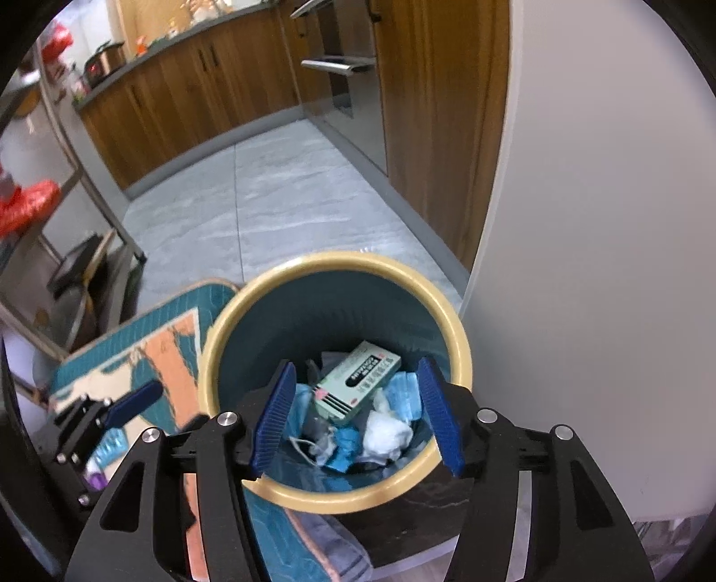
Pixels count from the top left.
the pale green medicine box seen at [358, 381] camera depth: 361mm
depth of the crumpled white tissue seen at [386, 432]: 310mm
Euclidean the white wall seen at [581, 223]–the pale green medicine box seen at [358, 381]: 318mm
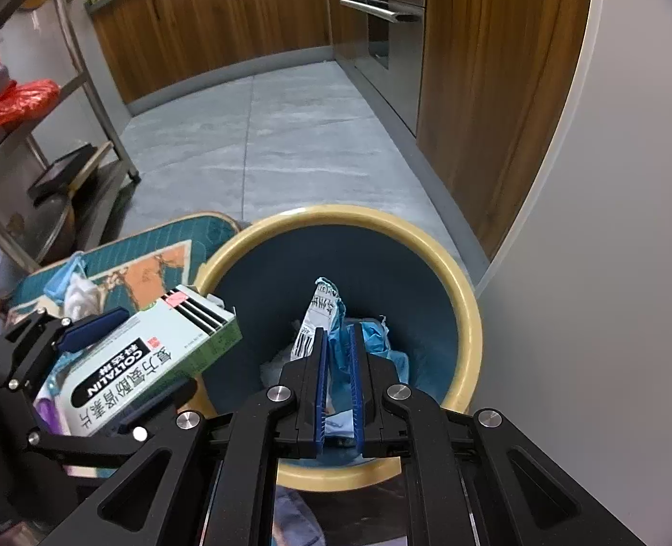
pixel [229, 375] camera depth: 289mm
depth of pixel [335, 131]: 852mm
Euclidean pixel [173, 315]–the bin seen at [463, 301]: 219mm
